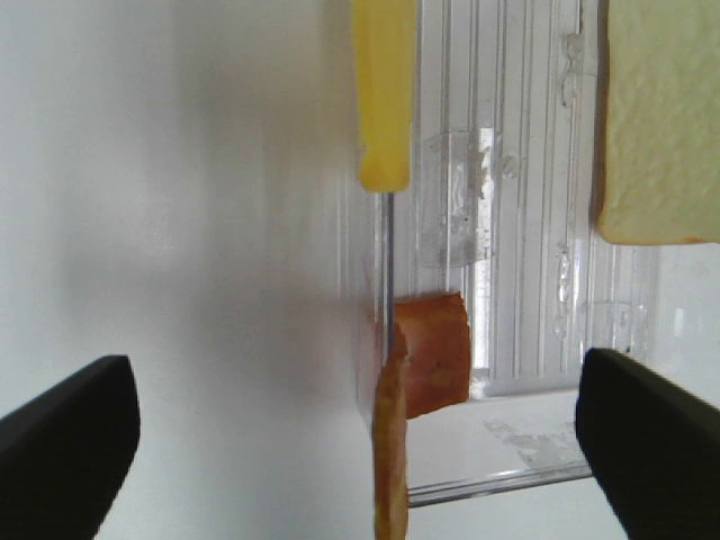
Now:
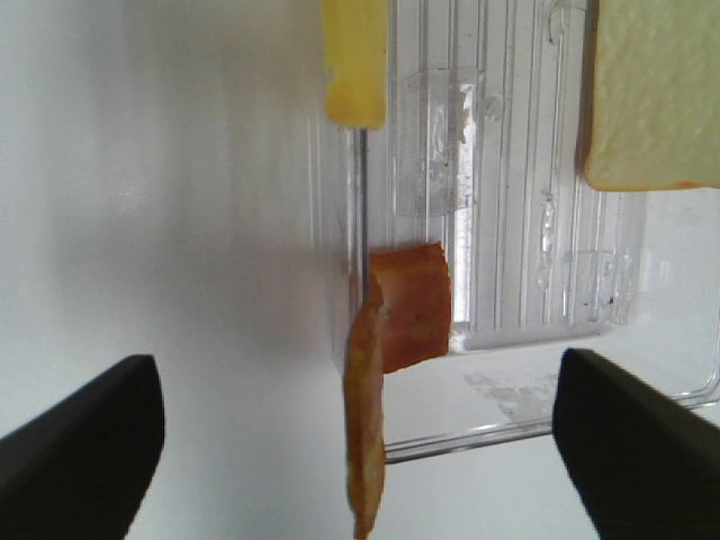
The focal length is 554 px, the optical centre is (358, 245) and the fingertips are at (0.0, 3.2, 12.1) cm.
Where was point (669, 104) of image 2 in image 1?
[677, 164]
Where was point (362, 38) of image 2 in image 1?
[392, 114]
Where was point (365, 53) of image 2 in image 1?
[394, 127]
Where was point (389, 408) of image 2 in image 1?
[411, 453]
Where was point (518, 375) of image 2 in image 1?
[536, 422]
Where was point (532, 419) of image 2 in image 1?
[550, 465]
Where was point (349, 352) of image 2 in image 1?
[377, 398]
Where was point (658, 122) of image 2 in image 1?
[667, 181]
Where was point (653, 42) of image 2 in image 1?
[660, 106]
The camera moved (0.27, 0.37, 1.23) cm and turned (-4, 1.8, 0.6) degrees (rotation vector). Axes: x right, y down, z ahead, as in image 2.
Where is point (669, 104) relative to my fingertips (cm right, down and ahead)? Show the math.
Same point in image 1: (677, 164)
Lens distortion: small
With the camera's turn undone = (677, 164) rotated by (4, -1.8, -0.6) degrees = (657, 123)
Disparity in y = 123 - 104 = 19 px
Pixels from centre = 123 - 245 = -122 px
Depth = (focal length × move down - pixels from centre × move ahead) / disparity = (554 × 0.37 - (-122) × 1.23) / 19 = (204.98 - (-150.06)) / 19 = 355.04 / 19 = 18.7 cm
Right of the camera = (x - centre x) × depth / focal length = (669 - 358) × 18.7 / 554 = 10.5 cm
Down from the camera = (y - centre y) × depth / focal length = (104 - 245) × 18.7 / 554 = -4.8 cm
Offset = (right, down, depth) - fingertips = (10.5, -4.8, 18.7) - (0.0, 3.2, 12.1) = (10.5, -8.0, 6.6) cm
Would the fingertips close on that exact spot? no
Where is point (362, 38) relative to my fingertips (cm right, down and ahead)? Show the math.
Same point in image 1: (392, 114)
Lens distortion: small
With the camera's turn undone = (392, 114) rotated by (4, -1.8, -0.6) degrees = (373, 72)
Disparity in y = 72 - 38 = 34 px
Pixels from centre = 72 - 245 = -173 px
Depth = (focal length × move down - pixels from centre × move ahead) / disparity = (554 × 0.37 - (-173) × 1.23) / 34 = (204.98 - (-212.79)) / 34 = 417.77 / 34 = 12.3 cm
Right of the camera = (x - centre x) × depth / focal length = (362 - 358) × 12.3 / 554 = 0.1 cm
Down from the camera = (y - centre y) × depth / focal length = (38 - 245) × 12.3 / 554 = -4.6 cm
Offset = (right, down, depth) - fingertips = (0.1, -4.6, 12.3) - (0.0, 3.2, 12.1) = (0.1, -7.8, 0.2) cm
Would the fingertips close on that exact spot? no
